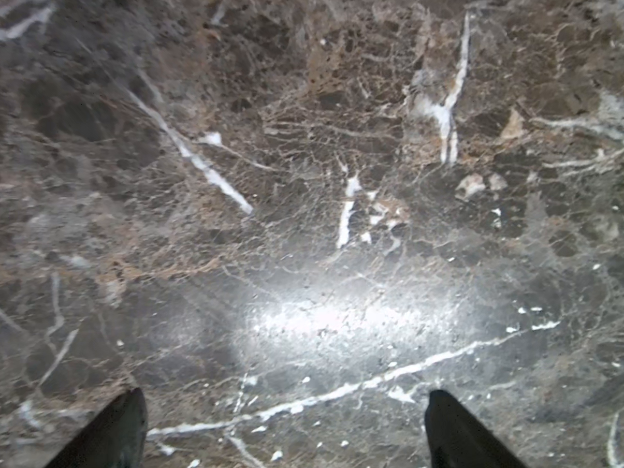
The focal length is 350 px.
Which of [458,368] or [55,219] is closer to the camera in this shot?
[55,219]

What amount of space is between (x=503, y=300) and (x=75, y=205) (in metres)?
0.25

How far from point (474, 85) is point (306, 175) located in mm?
97

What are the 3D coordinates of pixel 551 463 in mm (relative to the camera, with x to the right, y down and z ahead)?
(163, 147, 270)

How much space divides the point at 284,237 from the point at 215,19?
0.358ft

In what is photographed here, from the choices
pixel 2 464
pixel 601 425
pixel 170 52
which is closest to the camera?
pixel 170 52

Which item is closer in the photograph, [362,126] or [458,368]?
[362,126]

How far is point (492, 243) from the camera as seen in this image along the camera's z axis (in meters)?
0.21

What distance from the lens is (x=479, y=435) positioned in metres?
0.08

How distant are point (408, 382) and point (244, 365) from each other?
0.341 ft

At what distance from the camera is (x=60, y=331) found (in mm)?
191

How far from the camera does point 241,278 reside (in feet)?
0.65

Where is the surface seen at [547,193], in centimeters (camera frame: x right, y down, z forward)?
(13.1, -2.2, 21.1)

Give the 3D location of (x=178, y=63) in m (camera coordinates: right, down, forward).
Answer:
(-0.066, -0.079, 0.161)

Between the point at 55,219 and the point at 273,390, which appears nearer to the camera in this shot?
the point at 55,219

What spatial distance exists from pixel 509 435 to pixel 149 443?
0.24 meters

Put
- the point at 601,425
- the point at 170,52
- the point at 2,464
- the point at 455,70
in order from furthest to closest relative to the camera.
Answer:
1. the point at 601,425
2. the point at 2,464
3. the point at 455,70
4. the point at 170,52

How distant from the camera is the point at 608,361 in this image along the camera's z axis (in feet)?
0.82

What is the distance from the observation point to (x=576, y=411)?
26.0 centimetres

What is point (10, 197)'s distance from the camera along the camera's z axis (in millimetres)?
166

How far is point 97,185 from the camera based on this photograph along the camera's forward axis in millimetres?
171

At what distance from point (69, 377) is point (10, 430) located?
0.173 feet

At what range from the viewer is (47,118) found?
0.520 ft
